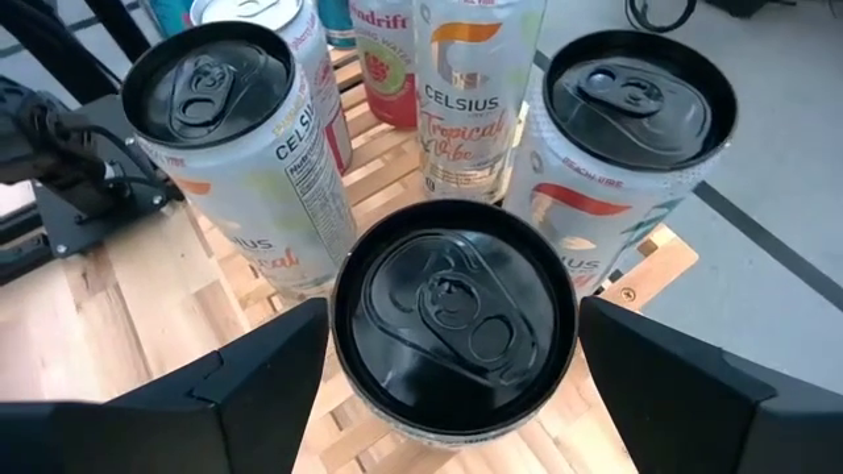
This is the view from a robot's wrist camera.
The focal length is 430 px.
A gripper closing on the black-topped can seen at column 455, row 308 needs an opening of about 59 millimeters.
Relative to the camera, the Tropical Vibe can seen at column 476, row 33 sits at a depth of 165 millimeters.
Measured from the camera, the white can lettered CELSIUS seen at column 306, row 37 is 206 millimeters away.
